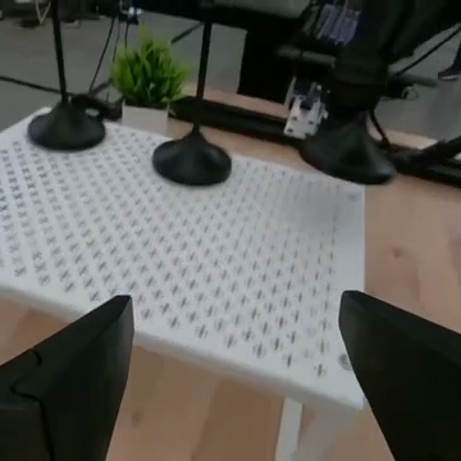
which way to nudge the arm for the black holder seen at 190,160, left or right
left
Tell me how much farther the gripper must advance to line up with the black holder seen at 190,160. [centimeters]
The black holder seen at 190,160 is 23.9 cm ahead.
